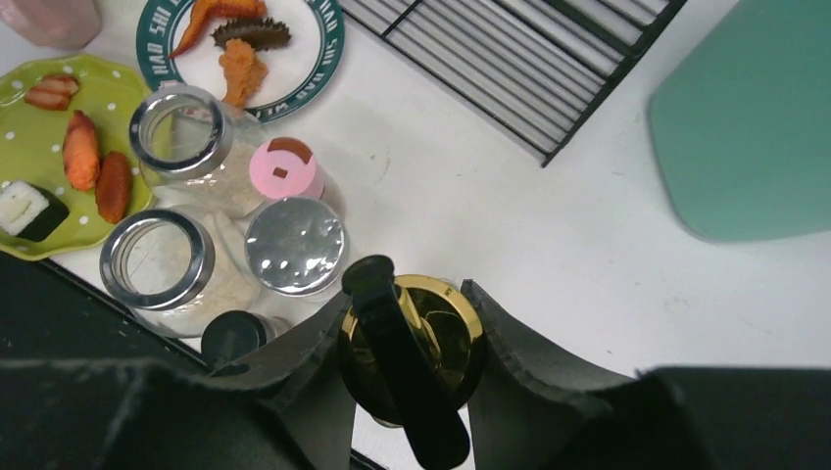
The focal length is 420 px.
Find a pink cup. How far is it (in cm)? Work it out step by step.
Location: (286, 175)
Opposite edges: (249, 168), (321, 168)
Apparent span = 321 - 249 = 72 px
Actual span ~ 5.0 cm
Depth = focal length * actual span / apparent span = 420 * 5.0 / 72 = 29.2 cm
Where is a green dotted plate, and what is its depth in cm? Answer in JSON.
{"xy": [111, 95], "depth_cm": 40.4}
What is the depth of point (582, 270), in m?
0.399
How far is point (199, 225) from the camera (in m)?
0.290
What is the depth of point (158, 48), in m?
0.411
